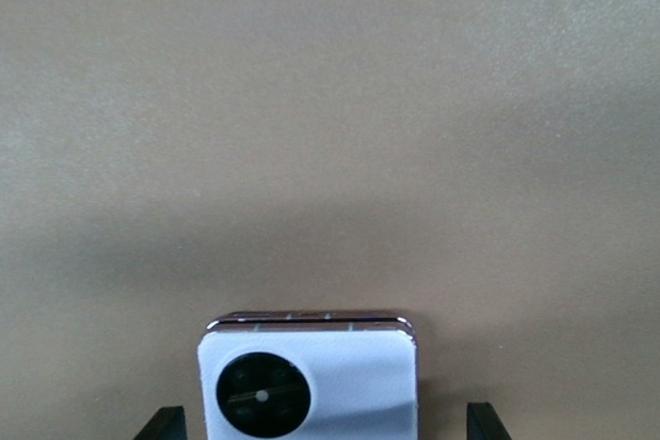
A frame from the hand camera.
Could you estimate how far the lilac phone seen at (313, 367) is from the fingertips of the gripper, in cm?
about 2.3 cm
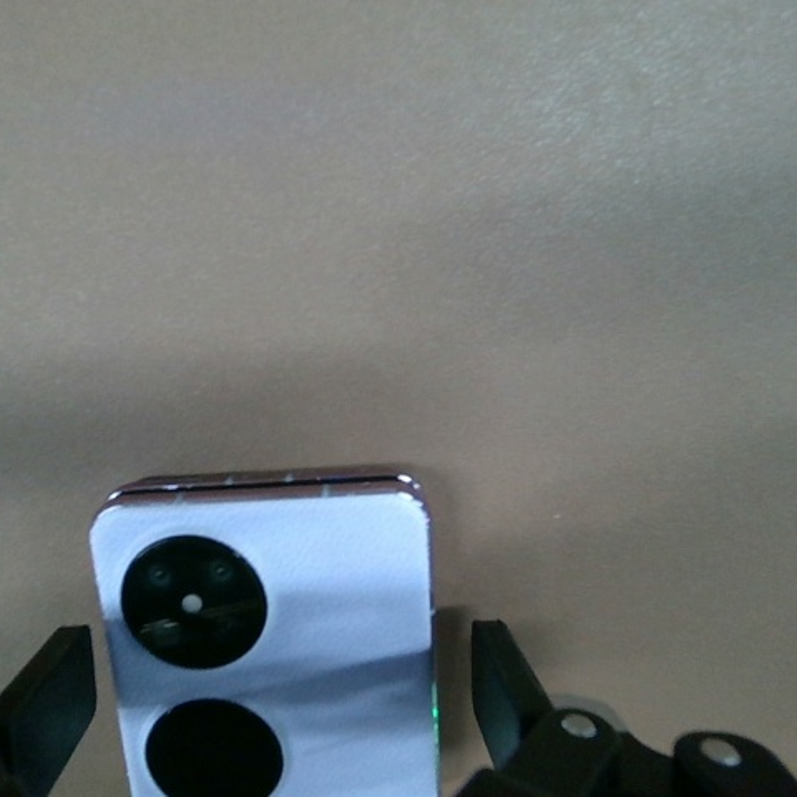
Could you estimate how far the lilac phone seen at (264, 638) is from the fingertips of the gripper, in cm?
about 3.1 cm
